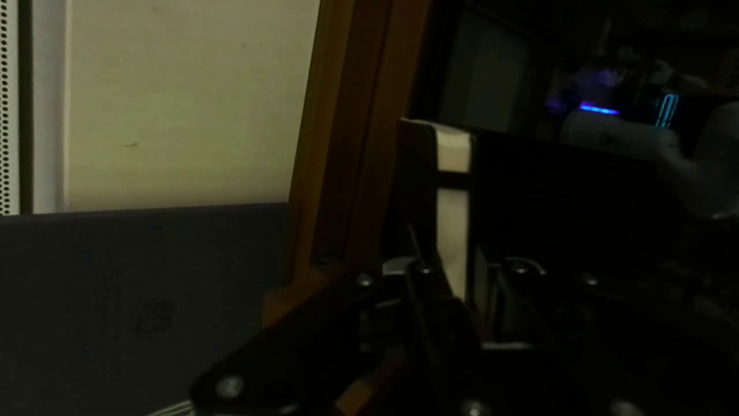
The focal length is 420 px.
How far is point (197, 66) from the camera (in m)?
0.250
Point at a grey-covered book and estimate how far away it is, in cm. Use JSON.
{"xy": [150, 271], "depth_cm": 25.9}
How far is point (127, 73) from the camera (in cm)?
22.7
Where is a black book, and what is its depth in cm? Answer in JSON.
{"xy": [452, 231], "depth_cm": 14.8}
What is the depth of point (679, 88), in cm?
148.9
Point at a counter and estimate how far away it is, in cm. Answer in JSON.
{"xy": [191, 104], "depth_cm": 25.4}
